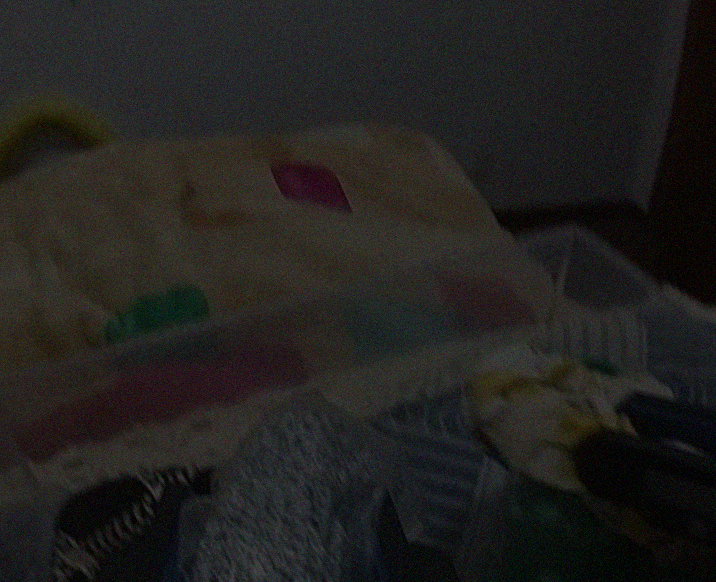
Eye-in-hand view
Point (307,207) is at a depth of 0.634 m.
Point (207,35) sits 1.267 m from the camera.
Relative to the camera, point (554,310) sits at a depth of 0.275 m.
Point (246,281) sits 0.503 m from the camera.
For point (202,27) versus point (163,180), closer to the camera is point (163,180).
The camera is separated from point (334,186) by 0.692 m.
